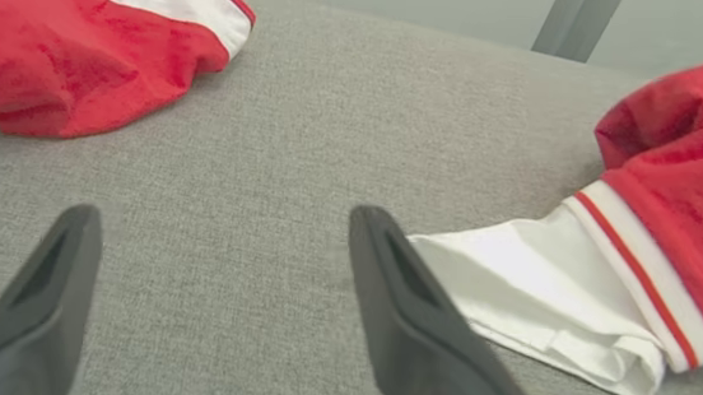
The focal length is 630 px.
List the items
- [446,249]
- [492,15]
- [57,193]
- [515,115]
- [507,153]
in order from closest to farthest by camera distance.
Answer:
[57,193] < [446,249] < [507,153] < [515,115] < [492,15]

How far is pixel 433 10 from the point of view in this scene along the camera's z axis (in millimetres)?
800

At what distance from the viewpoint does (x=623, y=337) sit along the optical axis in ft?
0.826

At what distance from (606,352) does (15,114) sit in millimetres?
250

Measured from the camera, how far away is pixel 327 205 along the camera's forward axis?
0.273 meters

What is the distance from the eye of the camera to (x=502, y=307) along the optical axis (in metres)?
0.256

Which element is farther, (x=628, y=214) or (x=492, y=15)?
(x=492, y=15)

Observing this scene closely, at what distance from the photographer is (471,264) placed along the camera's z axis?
0.840ft

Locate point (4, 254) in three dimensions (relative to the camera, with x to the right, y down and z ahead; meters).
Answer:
(-0.124, 0.021, 0.204)

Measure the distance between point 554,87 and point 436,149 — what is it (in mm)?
150

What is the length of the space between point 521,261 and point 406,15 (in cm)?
59.5

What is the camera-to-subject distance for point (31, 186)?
23.1 centimetres

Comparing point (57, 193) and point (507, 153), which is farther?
point (507, 153)

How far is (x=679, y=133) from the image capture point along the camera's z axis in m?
0.308

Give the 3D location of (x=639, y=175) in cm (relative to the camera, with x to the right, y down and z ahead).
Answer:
(11.4, -0.9, 28.2)

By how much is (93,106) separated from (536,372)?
0.210 m

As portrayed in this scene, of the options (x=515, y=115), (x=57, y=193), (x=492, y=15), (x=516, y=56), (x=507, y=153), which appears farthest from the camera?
(x=492, y=15)

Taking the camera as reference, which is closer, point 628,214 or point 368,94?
point 628,214

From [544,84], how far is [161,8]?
0.850 ft

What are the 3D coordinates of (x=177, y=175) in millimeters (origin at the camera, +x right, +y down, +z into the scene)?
(-74, -10, 261)

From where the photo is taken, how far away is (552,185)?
0.335 metres

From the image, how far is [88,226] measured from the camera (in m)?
0.090

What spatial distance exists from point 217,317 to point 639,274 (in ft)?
0.525
